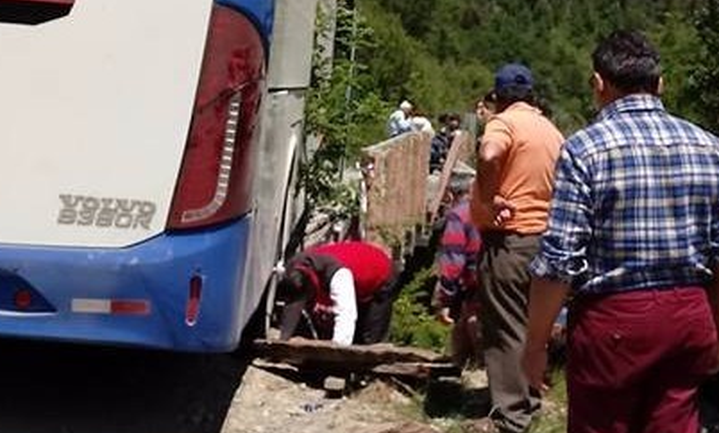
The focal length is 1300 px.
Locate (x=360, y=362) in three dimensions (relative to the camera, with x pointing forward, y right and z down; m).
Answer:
(7.19, 0.00, 0.80)

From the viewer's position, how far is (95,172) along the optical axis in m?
5.42

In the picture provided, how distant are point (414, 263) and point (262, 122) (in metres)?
14.5

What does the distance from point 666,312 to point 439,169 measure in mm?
20528

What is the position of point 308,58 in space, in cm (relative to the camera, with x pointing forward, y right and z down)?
(967, -38, -118)

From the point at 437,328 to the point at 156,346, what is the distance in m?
8.53

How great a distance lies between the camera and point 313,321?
8284mm

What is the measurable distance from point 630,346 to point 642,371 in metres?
0.09

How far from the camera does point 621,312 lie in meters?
3.94

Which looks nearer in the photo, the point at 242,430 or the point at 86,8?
the point at 86,8

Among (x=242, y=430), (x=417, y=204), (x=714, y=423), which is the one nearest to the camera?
(x=242, y=430)

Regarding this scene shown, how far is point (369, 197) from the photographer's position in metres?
15.7

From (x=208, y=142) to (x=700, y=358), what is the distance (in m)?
2.34

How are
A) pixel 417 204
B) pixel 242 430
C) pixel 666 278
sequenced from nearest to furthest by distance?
pixel 666 278, pixel 242 430, pixel 417 204

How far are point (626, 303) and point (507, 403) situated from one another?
8.18 feet

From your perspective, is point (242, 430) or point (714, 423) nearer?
point (242, 430)

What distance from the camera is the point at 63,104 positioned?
539cm

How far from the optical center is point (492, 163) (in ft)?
19.9

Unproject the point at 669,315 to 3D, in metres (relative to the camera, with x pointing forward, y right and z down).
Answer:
(3.94, 0.93, 0.30)

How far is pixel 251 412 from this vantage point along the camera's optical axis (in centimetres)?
674

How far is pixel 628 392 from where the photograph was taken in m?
4.00

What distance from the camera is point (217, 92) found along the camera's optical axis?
5438 millimetres

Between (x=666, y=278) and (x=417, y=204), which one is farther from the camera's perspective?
(x=417, y=204)
